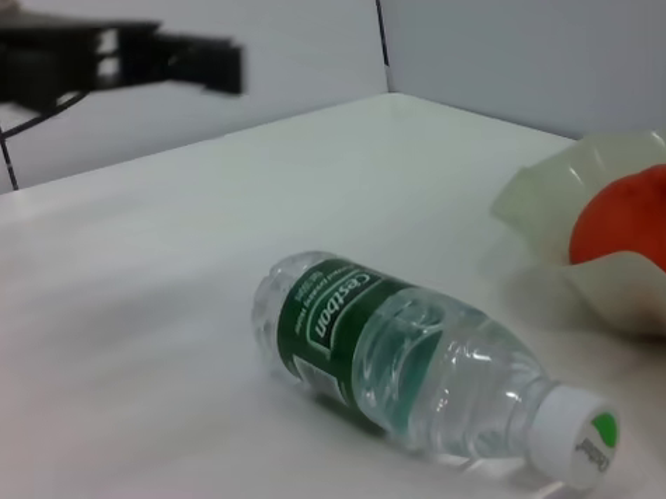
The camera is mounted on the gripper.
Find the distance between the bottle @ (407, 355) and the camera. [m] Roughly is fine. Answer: 0.33 m.
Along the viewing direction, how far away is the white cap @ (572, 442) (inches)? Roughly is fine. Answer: 11 in.
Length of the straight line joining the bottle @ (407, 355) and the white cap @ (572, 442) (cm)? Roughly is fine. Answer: 7 cm.
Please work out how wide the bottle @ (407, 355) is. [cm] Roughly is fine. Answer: 6 cm.
